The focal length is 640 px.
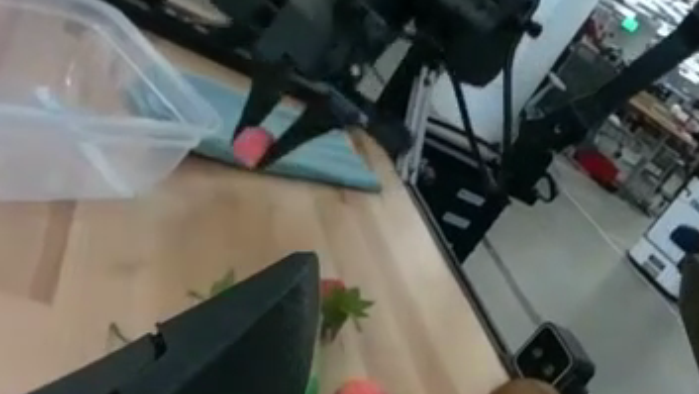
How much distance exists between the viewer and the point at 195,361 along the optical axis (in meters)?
0.072

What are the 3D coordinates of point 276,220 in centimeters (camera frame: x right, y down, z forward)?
(-4.9, 1.6, 46.6)

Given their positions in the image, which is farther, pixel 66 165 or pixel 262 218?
pixel 262 218

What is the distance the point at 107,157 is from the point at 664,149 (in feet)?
12.936

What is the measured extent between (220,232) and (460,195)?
24.00 inches

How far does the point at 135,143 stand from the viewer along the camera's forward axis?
0.384 meters

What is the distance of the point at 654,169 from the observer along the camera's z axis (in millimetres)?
3760

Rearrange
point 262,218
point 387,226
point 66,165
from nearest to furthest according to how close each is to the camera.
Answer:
1. point 66,165
2. point 262,218
3. point 387,226

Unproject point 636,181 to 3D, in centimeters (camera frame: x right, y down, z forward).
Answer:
(181.2, -9.7, 383.5)

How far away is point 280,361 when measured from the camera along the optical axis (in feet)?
0.296

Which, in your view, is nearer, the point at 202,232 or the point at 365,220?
the point at 202,232

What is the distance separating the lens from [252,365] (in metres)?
0.081

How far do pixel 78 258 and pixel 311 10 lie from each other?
0.675 feet

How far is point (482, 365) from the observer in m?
0.473

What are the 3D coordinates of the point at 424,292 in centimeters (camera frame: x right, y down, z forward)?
(6.2, 7.6, 51.4)

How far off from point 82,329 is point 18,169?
0.307 feet

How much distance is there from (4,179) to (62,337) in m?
0.095

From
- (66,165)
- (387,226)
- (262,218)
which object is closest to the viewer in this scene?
(66,165)

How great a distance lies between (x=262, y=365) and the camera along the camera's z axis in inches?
3.33

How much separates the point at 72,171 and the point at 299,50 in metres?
0.153

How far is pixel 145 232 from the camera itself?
379 millimetres

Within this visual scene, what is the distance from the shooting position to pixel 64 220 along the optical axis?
1.162 ft
